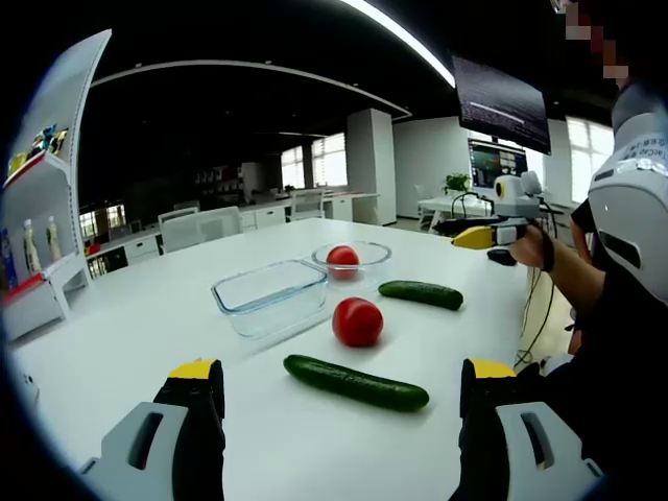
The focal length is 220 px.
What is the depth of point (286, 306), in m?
0.326
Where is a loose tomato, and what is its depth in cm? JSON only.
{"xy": [357, 323], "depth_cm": 26.6}
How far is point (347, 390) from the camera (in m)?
0.191
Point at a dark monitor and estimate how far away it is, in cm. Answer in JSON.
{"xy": [499, 102], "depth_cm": 55.6}
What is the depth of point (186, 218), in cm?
95.0
